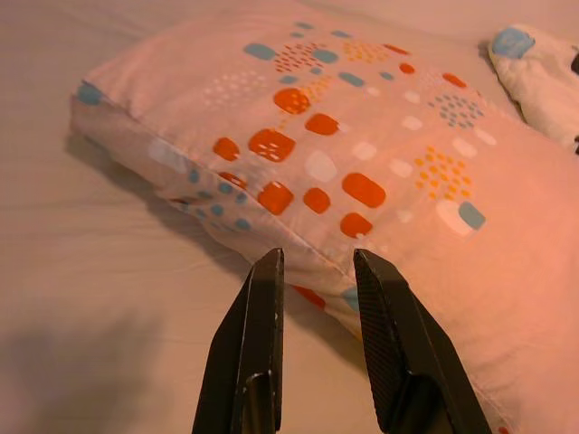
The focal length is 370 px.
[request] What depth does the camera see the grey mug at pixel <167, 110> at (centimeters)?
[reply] not visible
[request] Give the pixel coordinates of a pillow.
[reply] <362, 172>
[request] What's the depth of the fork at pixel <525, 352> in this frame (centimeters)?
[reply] fork not found
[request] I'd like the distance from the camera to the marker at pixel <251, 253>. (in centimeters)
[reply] not visible
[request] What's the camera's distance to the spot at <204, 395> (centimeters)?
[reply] 6.5
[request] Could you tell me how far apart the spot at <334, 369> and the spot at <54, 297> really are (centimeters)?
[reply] 29.7
